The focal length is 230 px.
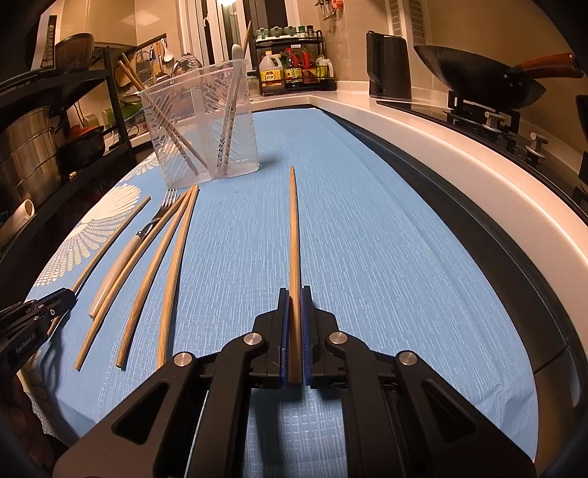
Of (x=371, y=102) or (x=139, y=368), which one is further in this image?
(x=371, y=102)

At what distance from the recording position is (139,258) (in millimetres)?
176

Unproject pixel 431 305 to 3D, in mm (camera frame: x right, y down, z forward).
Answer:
(83, 39, 114)

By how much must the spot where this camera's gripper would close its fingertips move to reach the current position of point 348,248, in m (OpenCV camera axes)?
(0.038, -0.031, 0.031)

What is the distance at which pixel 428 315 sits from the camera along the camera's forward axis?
11.0cm

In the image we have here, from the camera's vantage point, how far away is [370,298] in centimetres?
12.6

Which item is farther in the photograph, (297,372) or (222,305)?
(222,305)

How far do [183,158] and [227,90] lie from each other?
0.361 feet

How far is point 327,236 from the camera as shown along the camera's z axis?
0.17 meters

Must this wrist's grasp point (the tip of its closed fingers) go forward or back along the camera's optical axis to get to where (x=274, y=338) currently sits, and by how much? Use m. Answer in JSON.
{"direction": "back", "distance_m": 0.047}

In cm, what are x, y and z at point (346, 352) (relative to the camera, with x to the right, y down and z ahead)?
(1.8, 3.9, 7.1)

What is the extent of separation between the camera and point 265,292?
0.14 meters

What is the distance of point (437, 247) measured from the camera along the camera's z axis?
15.0cm

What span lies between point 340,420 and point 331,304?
0.07 m

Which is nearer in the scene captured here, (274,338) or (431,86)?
(274,338)

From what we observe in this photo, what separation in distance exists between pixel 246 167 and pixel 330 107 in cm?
40.7

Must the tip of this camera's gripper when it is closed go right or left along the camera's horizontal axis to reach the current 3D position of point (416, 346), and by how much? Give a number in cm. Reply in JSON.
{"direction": "right", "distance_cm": 6.4}

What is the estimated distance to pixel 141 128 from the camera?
101.8 cm

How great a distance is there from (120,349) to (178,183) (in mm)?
248

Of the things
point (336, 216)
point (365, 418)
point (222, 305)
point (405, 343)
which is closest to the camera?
point (365, 418)

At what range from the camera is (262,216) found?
0.20 m

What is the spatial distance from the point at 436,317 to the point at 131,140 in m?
1.16

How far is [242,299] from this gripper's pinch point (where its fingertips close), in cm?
3.4

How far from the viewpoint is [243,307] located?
0.13 m

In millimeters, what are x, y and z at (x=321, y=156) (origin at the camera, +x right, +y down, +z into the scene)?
(40, -122, 308)

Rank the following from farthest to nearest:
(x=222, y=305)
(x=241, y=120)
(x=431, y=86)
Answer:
(x=431, y=86) > (x=241, y=120) > (x=222, y=305)

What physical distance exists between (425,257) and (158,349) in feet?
0.61
